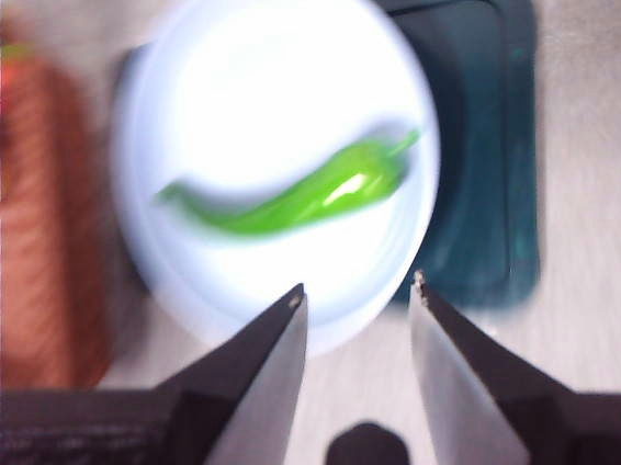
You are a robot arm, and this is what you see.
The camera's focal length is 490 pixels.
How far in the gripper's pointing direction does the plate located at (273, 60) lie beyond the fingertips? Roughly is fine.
Looking down the gripper's axis, the fingertips are behind the plate located at (273, 60) by 18 cm.

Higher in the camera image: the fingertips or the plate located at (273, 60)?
In the camera image, the plate located at (273, 60) appears higher than the fingertips.

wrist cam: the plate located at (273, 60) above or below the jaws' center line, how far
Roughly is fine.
In the eye-in-hand camera, the up/down gap between the gripper's aim and the plate located at (273, 60) is 5 cm up.

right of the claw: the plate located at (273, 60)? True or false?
False.

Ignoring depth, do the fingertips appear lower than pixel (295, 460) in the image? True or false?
False.

